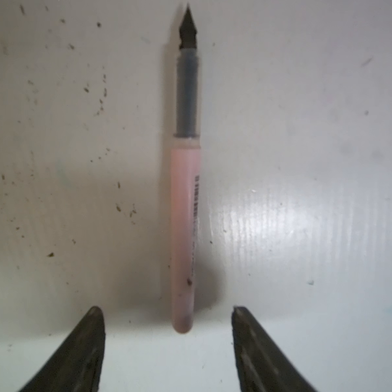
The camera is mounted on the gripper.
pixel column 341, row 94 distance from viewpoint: 9.3 centimeters
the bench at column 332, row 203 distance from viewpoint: 10.4 centimeters
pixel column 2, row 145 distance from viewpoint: 7.9 centimeters
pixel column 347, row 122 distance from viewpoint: 9.6 centimeters
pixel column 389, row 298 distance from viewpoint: 12.2 centimeters
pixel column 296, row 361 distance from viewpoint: 12.6 centimeters
